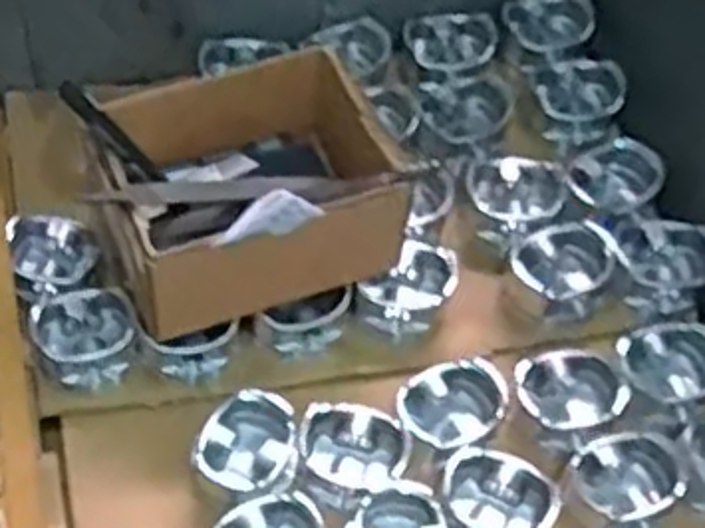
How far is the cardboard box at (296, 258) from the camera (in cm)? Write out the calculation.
Edges: (105, 236), (399, 148)
Real size ≈ 22.4 cm
Apparent size = √((399 − 105)² + (236 − 148)²) = 307 px
Focal length ≈ 1160 px
Distance from the camera = focal length × real size / apparent size = 1160 × 22.4 / 307 = 84.6 cm
